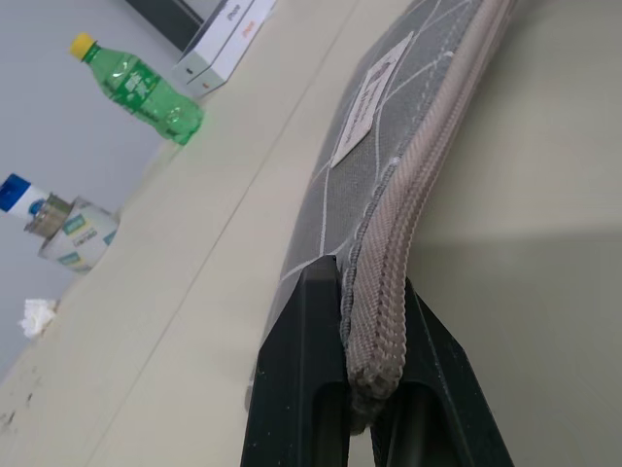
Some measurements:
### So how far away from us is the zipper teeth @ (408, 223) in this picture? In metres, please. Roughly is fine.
0.07

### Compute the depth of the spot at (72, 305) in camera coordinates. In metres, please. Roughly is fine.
0.48

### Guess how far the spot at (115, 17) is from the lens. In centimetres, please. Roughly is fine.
79

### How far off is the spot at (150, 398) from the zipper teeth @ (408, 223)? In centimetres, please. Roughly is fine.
22

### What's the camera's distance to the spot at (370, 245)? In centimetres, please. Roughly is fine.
7

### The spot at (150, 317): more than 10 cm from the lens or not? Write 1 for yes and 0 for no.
1

